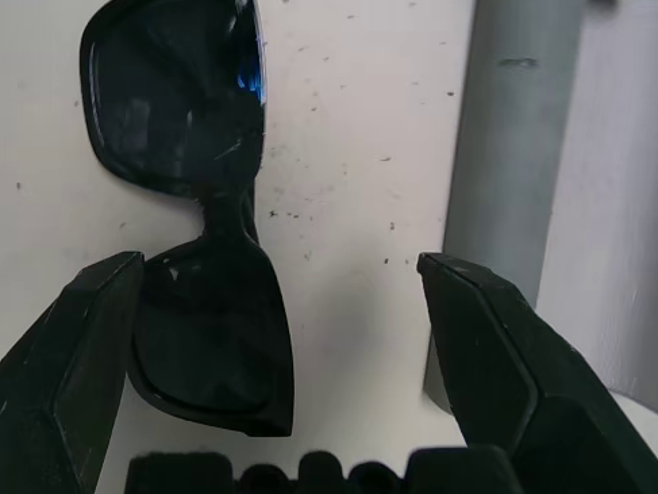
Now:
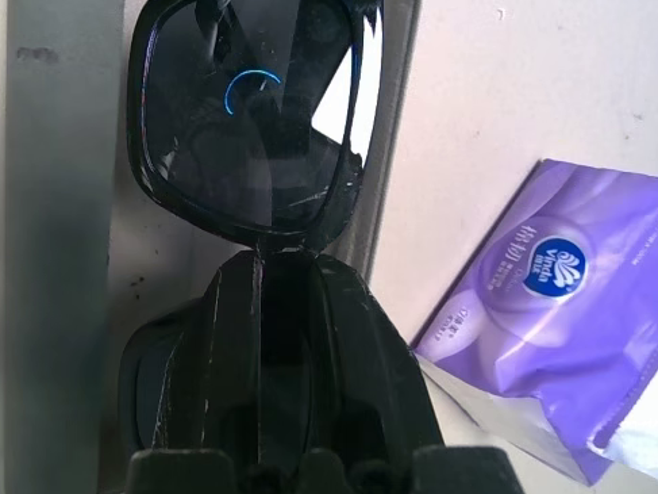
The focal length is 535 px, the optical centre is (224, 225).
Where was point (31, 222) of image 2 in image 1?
[498, 187]
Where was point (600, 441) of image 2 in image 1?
out of view
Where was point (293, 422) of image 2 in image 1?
out of view
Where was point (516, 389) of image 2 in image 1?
out of view
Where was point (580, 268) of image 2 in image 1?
out of view
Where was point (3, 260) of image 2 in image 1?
[445, 223]
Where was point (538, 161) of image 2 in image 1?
out of view
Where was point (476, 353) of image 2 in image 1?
out of view
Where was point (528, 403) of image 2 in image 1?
out of view
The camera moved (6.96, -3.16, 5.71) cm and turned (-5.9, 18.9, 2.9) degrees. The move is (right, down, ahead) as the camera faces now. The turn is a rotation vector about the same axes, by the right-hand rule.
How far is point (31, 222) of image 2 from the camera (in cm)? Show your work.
Match in image 1: (498, 187)
Lens distortion: small
With the camera's turn undone = (498, 187) rotated by (5.9, -18.9, -2.9) degrees = (300, 129)
Disparity in x = 300 - 31 = 269 px
Pixels from centre = 300 - 224 = 76 px
Depth = (focal length × move right - pixels from centre × move ahead) / disparity = (535 × 6.96 - 76 × 5.71) / 269 = (3723.6 - 433.96) / 269 = 3289.64 / 269 = 12.2 cm
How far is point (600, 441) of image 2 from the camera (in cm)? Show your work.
Match in image 1: out of view, so can't triangulate
Depth ≈ 21.0 cm
